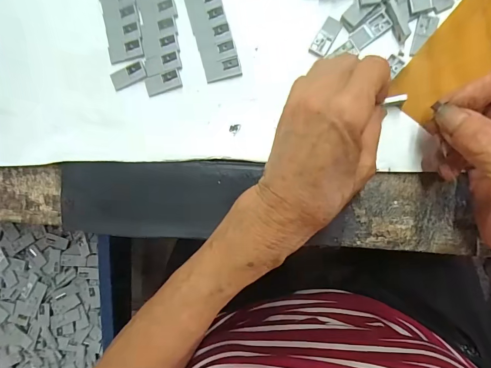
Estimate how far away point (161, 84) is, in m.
0.244
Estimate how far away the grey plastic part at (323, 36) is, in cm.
23.5
